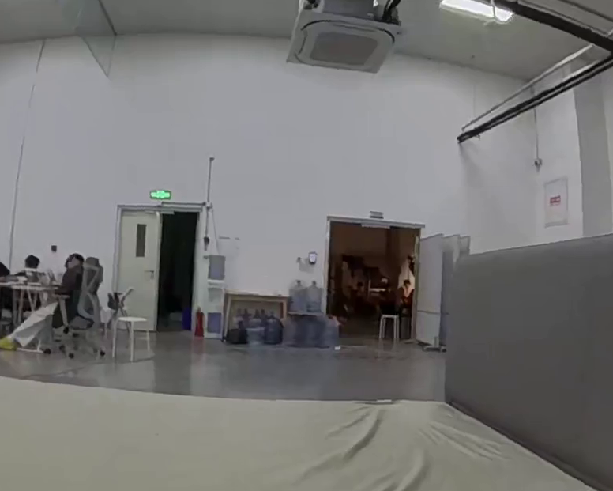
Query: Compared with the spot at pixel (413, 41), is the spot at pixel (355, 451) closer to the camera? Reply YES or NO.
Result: YES
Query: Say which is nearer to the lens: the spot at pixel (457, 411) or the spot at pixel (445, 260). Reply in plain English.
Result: The spot at pixel (457, 411) is the nearer one.
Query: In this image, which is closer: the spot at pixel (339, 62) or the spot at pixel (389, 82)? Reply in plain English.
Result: The spot at pixel (339, 62) is the nearer one.
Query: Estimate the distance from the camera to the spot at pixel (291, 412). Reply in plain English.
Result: The camera is 4.2 feet from the spot at pixel (291, 412).
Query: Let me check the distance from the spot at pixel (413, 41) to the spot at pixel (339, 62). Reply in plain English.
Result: 11.5 feet
